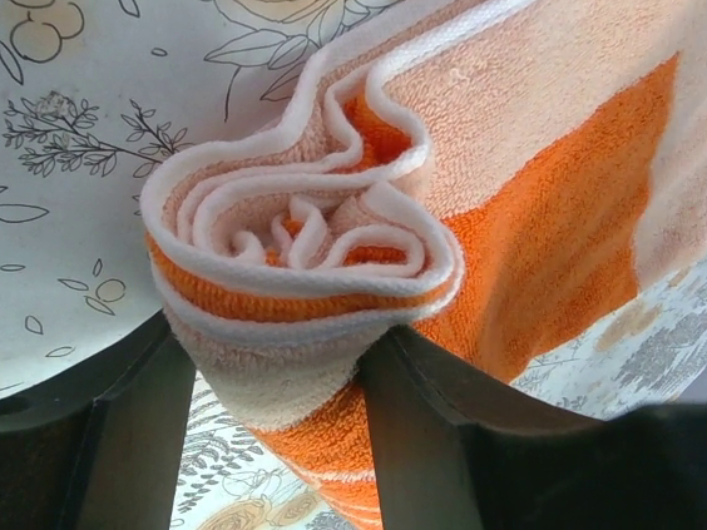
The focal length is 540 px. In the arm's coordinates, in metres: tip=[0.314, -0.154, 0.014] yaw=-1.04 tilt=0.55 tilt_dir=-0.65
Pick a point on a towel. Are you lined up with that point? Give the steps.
Towel: pixel (497, 169)
Where the gripper would land: (277, 305)
Error right in the image ≈ 0.066 m
Error up in the image ≈ 0.028 m
Image right, in the arm's axes = (cos(yaw), sin(yaw)) = (cos(-1.04), sin(-1.04)) = (0.506, -0.862)
Image up, in the arm's axes = (-sin(yaw), cos(yaw)) = (0.862, 0.506)
Move = error right × image right + error up × image up = 0.066 × (0.506, -0.862) + 0.028 × (0.862, 0.506) = (0.058, -0.043) m
Goal = tip + move = (0.314, -0.154) + (0.058, -0.043) = (0.372, -0.197) m
Distance to move = √(0.058² + (-0.043)²) = 0.072 m
Lined up (within 0.02 m)? 0.072 ≥ 0.02, so no
